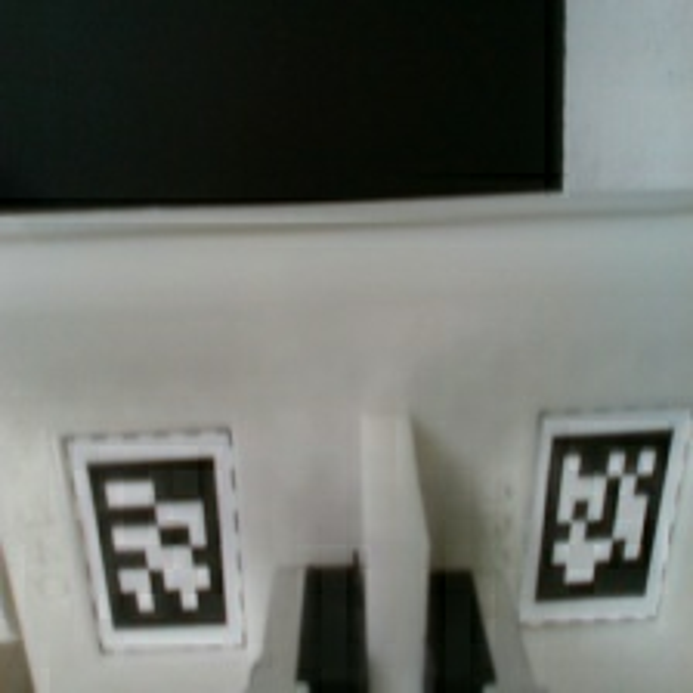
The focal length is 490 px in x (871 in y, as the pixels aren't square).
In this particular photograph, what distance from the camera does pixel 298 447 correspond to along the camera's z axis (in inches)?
2.93

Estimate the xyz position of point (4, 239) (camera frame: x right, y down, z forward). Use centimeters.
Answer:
(-4.7, -0.8, 6.6)

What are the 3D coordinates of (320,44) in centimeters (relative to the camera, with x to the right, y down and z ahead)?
(-0.8, -4.2, 12.4)

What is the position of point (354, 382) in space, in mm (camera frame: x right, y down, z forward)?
(0, 3, 72)

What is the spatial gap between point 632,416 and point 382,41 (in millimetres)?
79

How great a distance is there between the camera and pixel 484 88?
0.423ft

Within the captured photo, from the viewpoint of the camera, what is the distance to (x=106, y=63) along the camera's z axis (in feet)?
0.40

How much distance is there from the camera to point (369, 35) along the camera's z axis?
0.408 feet

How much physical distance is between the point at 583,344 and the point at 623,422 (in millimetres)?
11

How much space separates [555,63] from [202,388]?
0.344ft

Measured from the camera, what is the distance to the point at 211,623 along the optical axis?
8.2 cm

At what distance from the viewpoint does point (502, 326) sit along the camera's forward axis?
0.07 metres

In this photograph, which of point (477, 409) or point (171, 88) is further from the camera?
point (171, 88)

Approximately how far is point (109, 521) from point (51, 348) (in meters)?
0.02

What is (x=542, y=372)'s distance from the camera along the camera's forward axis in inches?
2.85

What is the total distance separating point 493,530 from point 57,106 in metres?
0.12

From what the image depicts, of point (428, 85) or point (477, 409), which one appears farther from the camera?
point (428, 85)

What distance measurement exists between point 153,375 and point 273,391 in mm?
17

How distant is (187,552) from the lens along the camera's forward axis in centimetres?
7.8

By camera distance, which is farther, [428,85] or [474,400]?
[428,85]

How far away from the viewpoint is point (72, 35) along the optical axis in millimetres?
120
